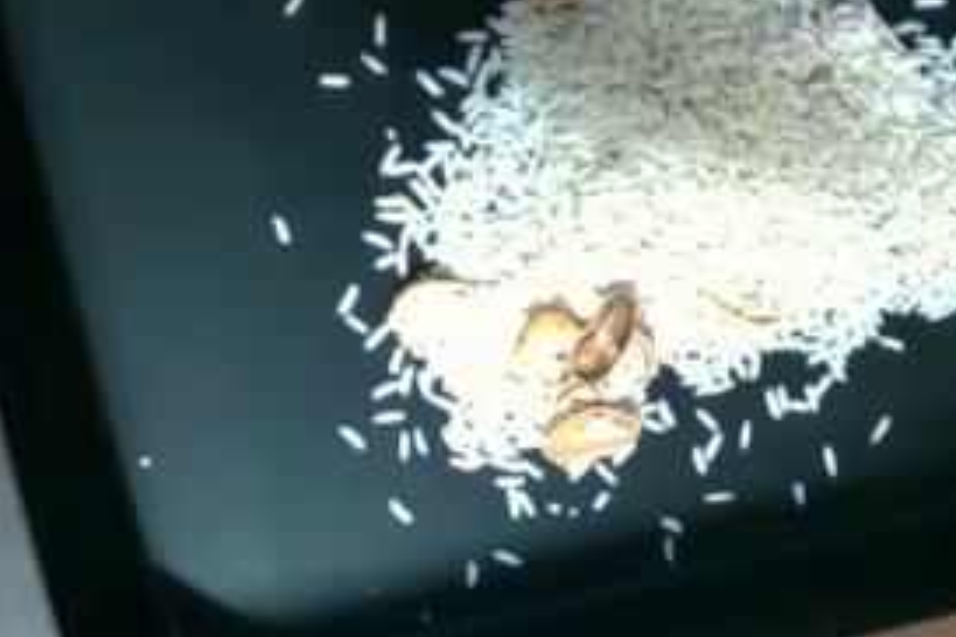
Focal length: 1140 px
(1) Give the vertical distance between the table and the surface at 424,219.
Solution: 0.0 cm
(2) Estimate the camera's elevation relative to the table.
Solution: 24.6 cm
